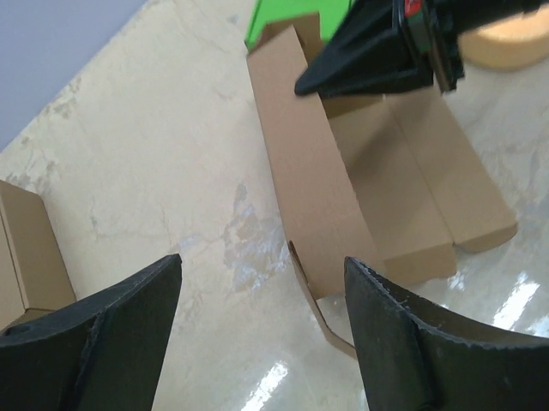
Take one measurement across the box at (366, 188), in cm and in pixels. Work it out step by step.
Physical span ≈ 26.3 cm
Endpoints: (269, 28), (422, 280)
Span in pixels = sqrt((422 - 269)^2 + (280 - 28)^2) = 295 px
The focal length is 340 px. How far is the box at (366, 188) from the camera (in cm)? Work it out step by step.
Depth = focal length * physical span / span in pixels = 340 * 26.3 / 295 = 30.3 cm
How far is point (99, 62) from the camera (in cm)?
51.1
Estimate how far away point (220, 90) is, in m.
0.43
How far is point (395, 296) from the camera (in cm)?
9.7
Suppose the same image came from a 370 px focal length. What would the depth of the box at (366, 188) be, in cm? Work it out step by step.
Depth = focal length * physical span / span in pixels = 370 * 26.3 / 295 = 33.0 cm
